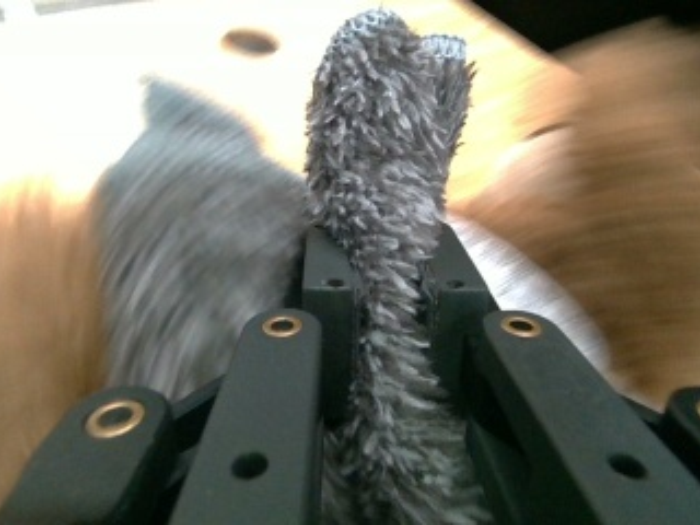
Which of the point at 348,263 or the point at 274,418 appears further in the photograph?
the point at 348,263

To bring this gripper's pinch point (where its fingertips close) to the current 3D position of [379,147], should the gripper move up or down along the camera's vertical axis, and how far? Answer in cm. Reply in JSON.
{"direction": "up", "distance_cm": 1.9}

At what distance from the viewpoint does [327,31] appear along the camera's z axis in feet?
1.35

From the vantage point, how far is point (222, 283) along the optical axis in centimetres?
10.0

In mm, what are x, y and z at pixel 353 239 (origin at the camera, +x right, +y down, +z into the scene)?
(1, -5, 97)

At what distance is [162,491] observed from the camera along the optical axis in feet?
0.20

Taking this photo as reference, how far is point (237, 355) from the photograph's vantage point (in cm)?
7.0

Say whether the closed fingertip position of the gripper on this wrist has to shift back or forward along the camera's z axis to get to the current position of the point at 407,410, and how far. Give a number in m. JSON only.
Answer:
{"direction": "back", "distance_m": 0.023}

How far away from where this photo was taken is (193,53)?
360 millimetres

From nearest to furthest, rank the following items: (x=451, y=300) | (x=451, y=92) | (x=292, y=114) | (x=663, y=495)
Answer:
(x=663, y=495) → (x=451, y=300) → (x=451, y=92) → (x=292, y=114)

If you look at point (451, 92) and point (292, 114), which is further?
point (292, 114)

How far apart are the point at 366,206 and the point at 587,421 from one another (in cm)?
5.6

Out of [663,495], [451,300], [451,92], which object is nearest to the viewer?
[663,495]

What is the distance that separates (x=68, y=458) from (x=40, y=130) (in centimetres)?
30.0

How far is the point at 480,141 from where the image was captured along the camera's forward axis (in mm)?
357

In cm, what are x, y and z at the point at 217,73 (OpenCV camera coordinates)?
(-9.8, -14.1, 35.1)

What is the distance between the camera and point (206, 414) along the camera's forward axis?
0.241 ft

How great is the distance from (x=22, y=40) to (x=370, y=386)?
0.39 meters

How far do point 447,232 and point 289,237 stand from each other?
0.115ft

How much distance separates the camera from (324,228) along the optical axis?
0.338ft

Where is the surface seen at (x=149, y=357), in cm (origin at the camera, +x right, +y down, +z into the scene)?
(-4.2, 2.0, 9.8)

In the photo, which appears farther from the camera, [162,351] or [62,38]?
[62,38]

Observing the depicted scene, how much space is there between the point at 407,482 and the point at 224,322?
48 mm

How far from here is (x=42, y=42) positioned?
33.7 cm

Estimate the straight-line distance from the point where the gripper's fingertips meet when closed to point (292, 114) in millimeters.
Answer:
255

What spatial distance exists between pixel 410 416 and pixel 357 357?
0.047 feet

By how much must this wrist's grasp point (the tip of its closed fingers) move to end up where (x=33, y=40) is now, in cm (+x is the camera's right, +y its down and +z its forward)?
(-23.0, -15.5, 22.8)
